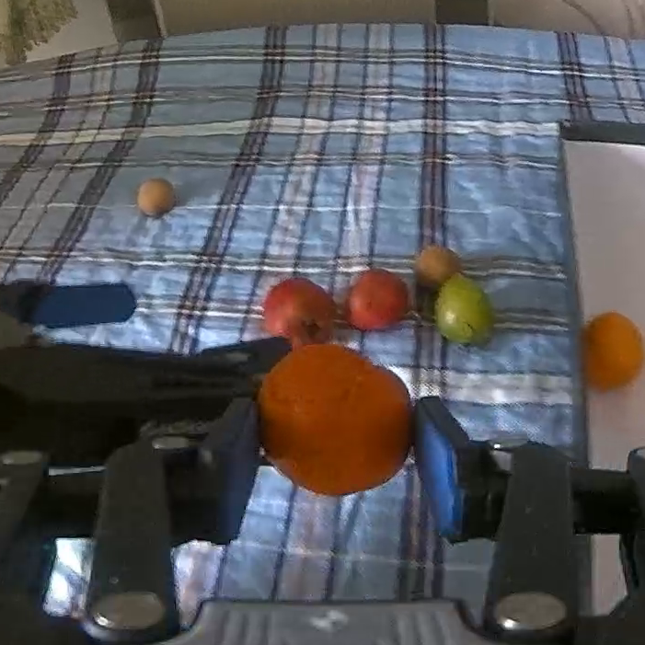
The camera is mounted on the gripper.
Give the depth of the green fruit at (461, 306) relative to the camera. about 311 mm
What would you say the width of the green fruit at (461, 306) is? about 27 mm
